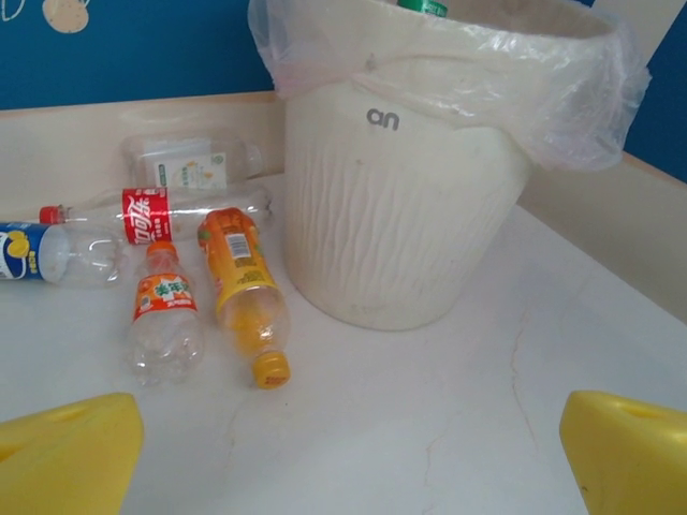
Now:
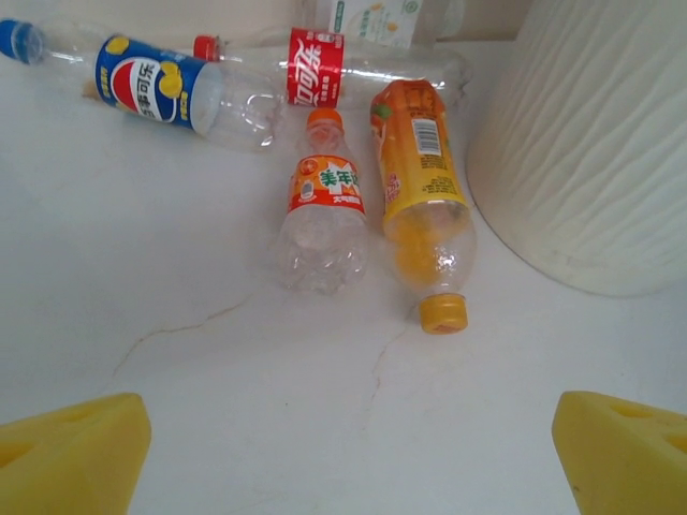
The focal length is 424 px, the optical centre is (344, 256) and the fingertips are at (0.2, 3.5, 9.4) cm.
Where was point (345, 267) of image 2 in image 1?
[182, 353]
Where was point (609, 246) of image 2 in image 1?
[379, 290]
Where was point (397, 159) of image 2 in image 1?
[218, 266]
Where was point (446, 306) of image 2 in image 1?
[269, 361]
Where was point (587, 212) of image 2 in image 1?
[355, 269]
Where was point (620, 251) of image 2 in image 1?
[388, 292]
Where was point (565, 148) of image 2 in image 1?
[323, 231]
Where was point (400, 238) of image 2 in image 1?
[229, 322]
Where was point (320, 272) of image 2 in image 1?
[163, 362]
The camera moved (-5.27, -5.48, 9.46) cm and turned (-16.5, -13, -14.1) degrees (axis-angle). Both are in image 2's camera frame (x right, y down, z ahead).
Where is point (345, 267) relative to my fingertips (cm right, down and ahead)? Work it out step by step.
In image 1: (182, 353)
Lens distortion: small
Corrected for the turn = (182, 353) rotated by (16.5, 13, 14.1) degrees = (283, 200)
Shift in y = 200 − 267 = -67 px
Pixels from centre = 200 − 256 = -56 px
Depth = (focal length × move down − pixels from centre × move ahead) / shift = (424 × (-5.48) − (-56) × 9.46) / (-67) = (-2323.52 − (-529.76)) / (-67) = -1793.76 / (-67) = 26.8 cm
Right of the camera = (x − centre x) × depth / focal length = (345 − 344) × 26.8 / 424 = 0.1 cm
Down from the camera = (y − centre y) × depth / focal length = (267 − 256) × 26.8 / 424 = 0.7 cm
Offset = (right, down, depth) − fingertips = (0.1, 0.7, 26.8) − (0.2, 3.5, 9.4) = (-0.1, -2.8, 17.4) cm
Is that point where the fingertips would close? no
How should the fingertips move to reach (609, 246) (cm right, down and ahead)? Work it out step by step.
In image 1: (379, 290)
Lens distortion: small
Corrected for the turn = (379, 290) rotated by (16.5, 13, 14.1) degrees = (486, 187)
Shift in x = 486 − 609 = -123 px
Pixels from centre = 486 − 344 = 142 px
Depth = (focal length × move right − pixels from centre × move ahead) / shift = (424 × (-5.27) − 142 × 9.46) / (-123) = (-2234.48 − 1343.32) / (-123) = -3577.8 / (-123) = 29.1 cm
Right of the camera ≈ 18.5 cm
Down from the camera ≈ -0.7 cm
Offset = (right, down, depth) − fingertips = (18.5, -0.7, 29.1) − (0.2, 3.5, 9.4) = (18.3, -4.2, 19.7) cm
Is that point where the fingertips would close? no
